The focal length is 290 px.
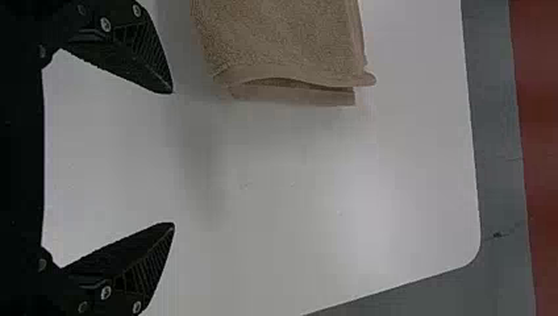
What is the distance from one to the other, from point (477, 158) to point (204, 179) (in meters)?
1.786

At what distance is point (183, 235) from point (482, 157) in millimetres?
1844

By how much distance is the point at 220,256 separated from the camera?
11.02 inches

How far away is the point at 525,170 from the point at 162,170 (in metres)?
2.247

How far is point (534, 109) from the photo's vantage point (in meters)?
1.839

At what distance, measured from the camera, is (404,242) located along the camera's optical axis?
351 millimetres

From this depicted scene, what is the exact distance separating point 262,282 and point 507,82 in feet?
6.884

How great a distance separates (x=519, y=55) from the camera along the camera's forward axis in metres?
1.793

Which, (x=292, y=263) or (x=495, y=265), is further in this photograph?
(x=495, y=265)

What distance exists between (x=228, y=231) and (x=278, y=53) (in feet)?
0.584

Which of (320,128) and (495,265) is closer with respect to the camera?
(320,128)

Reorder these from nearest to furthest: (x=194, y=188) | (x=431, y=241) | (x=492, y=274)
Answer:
(x=194, y=188)
(x=431, y=241)
(x=492, y=274)

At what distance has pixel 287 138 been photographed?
304 millimetres

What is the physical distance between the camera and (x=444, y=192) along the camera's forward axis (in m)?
0.377

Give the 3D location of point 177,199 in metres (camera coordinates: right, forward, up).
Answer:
(-0.099, 0.266, -0.040)

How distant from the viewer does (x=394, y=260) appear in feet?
1.130

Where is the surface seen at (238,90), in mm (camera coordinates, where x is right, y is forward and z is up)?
(-44, 282, 66)

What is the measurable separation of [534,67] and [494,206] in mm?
981

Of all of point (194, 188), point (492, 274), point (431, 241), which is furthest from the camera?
point (492, 274)

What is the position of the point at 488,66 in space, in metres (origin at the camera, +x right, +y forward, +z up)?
(1.221, 1.681, 0.537)

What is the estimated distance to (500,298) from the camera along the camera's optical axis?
5.440 ft

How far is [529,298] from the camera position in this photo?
1.753 metres

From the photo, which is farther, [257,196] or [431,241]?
[431,241]
